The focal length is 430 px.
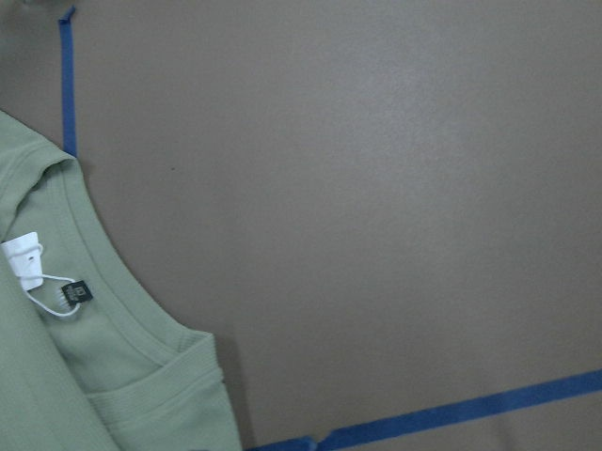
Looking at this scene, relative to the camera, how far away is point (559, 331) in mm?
232

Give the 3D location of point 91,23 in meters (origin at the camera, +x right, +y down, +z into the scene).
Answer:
(-0.171, -0.164, 0.353)

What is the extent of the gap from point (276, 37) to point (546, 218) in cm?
22.4

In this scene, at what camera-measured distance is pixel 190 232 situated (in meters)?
0.281

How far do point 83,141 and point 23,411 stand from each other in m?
0.181

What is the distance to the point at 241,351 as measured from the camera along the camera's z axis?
25.0cm

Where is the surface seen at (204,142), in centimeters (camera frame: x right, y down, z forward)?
(-6.8, -5.7, 30.3)

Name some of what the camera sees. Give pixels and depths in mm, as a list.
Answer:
- black neck label (79, 294): 274 mm

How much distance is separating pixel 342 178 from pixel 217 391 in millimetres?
148

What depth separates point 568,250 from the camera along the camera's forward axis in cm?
24.6

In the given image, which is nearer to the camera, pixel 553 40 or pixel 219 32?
pixel 553 40

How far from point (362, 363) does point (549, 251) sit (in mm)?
124

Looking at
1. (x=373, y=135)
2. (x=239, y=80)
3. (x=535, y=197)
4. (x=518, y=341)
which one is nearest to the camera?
(x=518, y=341)

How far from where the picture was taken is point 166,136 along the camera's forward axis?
0.309m

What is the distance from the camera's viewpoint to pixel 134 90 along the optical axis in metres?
0.326

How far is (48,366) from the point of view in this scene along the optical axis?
26.2cm

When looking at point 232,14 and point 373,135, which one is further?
point 232,14

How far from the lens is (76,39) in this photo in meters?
0.349
